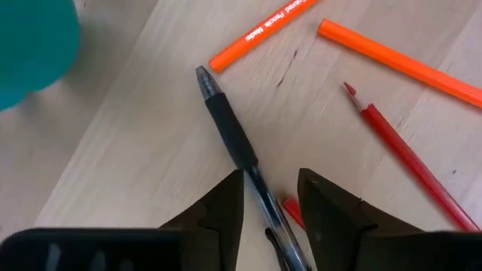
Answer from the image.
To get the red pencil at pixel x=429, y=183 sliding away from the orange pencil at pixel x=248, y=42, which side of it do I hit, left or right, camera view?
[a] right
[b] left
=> b
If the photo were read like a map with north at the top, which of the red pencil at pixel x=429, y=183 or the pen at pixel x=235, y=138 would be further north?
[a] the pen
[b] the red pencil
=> a
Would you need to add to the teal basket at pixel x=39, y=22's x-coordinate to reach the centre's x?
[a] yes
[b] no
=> a
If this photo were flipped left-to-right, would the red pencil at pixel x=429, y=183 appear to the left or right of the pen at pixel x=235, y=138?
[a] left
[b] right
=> a
